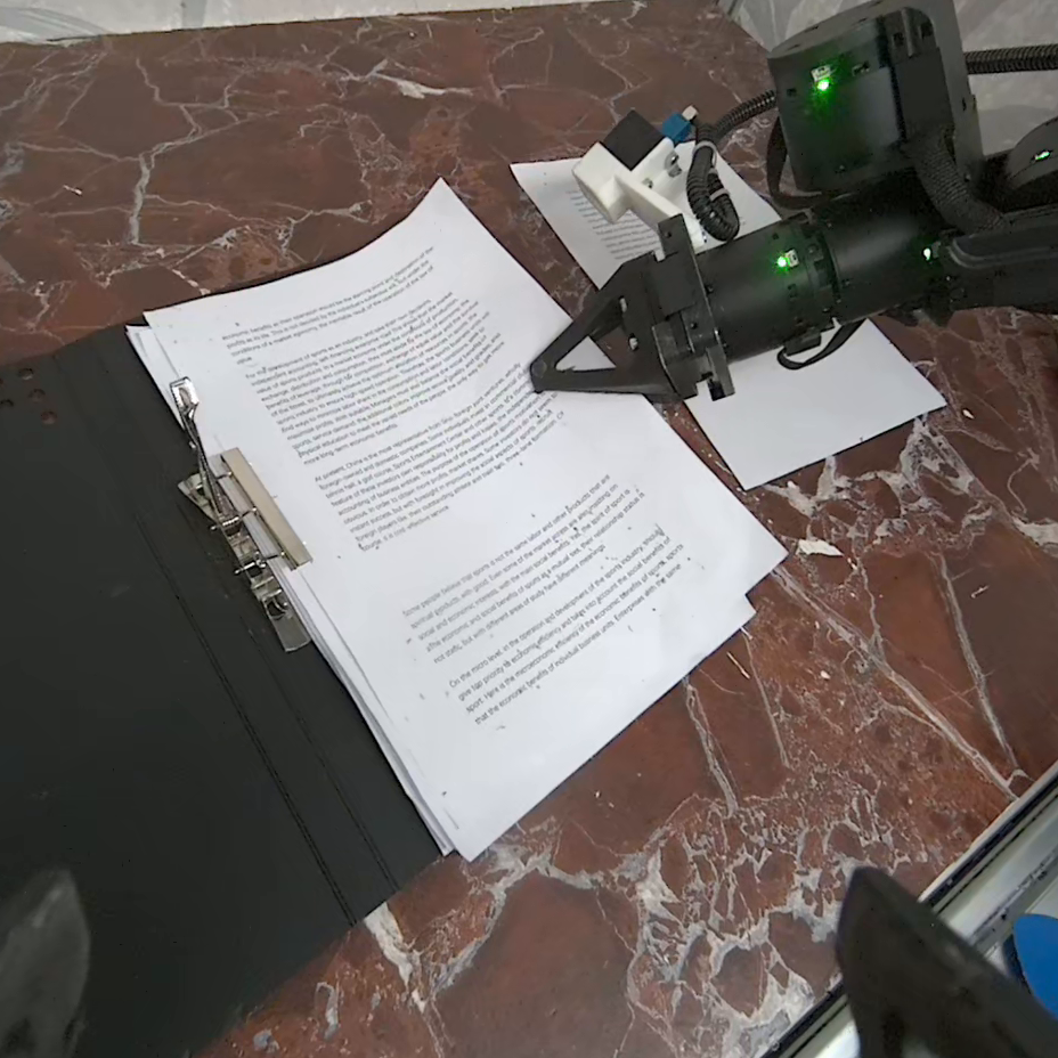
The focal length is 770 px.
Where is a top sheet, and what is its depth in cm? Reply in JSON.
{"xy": [436, 461], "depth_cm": 42.3}
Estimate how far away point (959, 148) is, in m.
0.32
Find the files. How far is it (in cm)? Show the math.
Location: (692, 626)
Endpoints: (257, 286), (632, 720)
Size in pixels = √((632 − 257)² + (720 − 286)²) = 574 px
Real size ≈ 31.1 cm
Depth = focal length × real size / size in pixels = 770 × 31.1 / 574 = 41.7 cm
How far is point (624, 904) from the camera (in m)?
0.33
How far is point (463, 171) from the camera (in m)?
0.58
